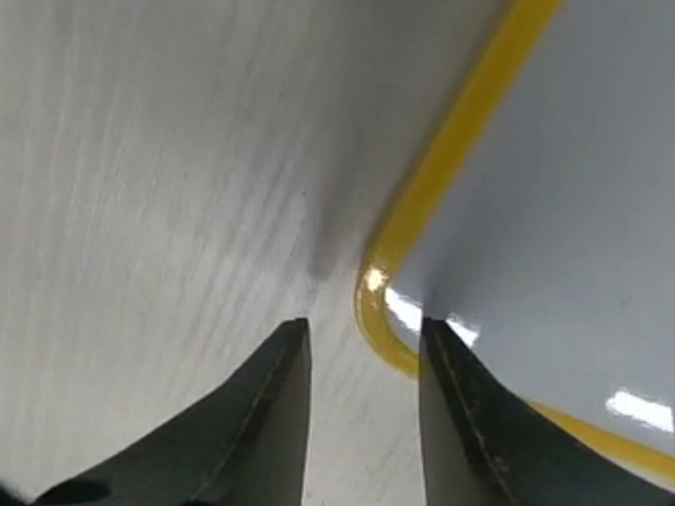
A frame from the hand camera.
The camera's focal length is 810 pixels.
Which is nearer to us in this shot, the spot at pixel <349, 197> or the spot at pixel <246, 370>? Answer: spot at pixel <246, 370>
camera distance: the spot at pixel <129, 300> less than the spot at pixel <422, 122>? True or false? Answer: false
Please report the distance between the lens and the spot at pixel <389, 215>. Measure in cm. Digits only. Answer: 14.5
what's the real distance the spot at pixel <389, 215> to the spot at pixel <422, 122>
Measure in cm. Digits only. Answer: 1.9
